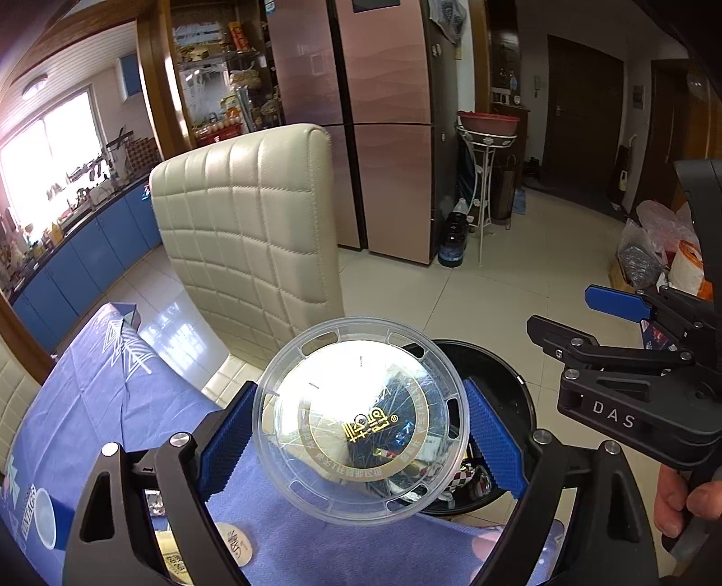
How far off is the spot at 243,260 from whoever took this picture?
350 mm
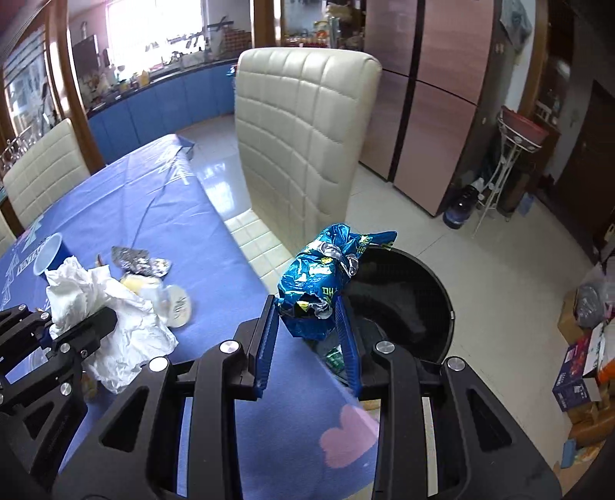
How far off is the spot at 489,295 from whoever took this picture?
1011 mm
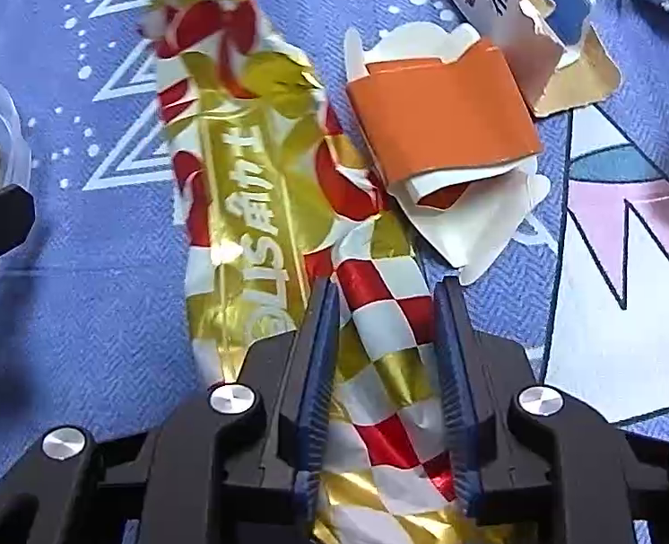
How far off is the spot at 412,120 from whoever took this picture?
124 mm
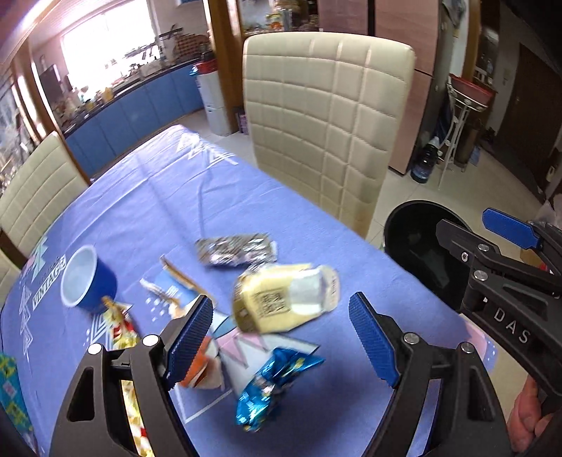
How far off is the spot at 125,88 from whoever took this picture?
1796 mm
